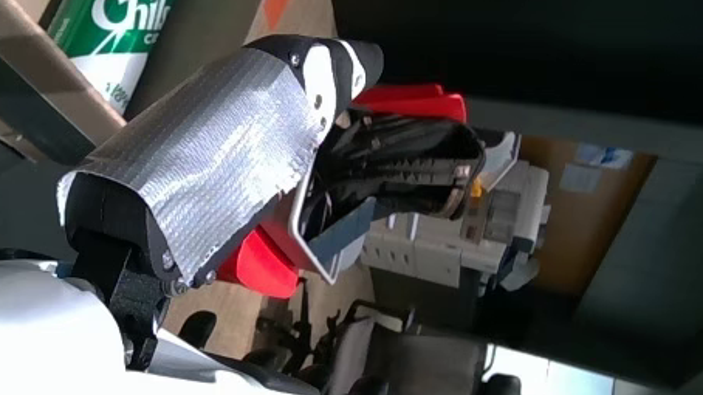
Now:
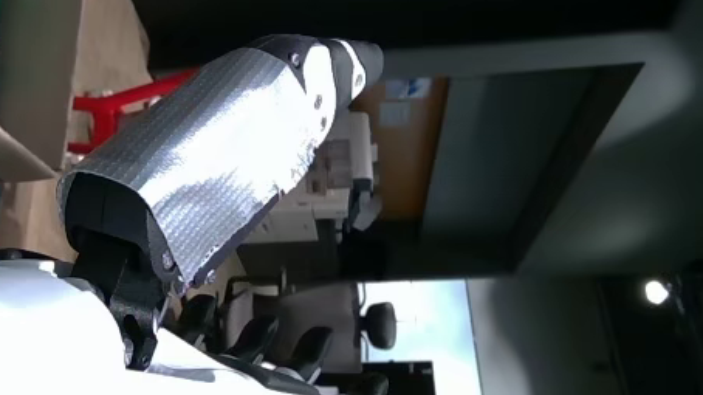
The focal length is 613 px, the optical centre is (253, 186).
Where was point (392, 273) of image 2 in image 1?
[530, 346]
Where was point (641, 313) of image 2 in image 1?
out of view
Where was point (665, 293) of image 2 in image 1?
out of view
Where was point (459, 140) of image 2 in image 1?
[648, 226]
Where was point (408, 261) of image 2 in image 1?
[551, 338]
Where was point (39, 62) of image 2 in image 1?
[199, 65]
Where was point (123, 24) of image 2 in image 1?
[317, 25]
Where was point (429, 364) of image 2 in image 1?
out of view
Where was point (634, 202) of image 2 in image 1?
out of view
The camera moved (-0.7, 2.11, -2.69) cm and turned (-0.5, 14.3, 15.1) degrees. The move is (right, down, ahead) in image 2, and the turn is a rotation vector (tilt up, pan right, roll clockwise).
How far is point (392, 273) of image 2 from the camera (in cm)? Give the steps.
Same point in image 1: (530, 346)
Lens distortion: small
Corrected for the turn = (530, 346) rotated by (0.5, -14.3, -15.1) degrees = (390, 275)
Parallax in x = 390 - 392 = -2 px, too small to triangulate
Depth ≈ 511.5 cm
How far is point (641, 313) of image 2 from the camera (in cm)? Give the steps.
Same point in image 1: out of view, so can't triangulate
Depth ≈ 470.7 cm
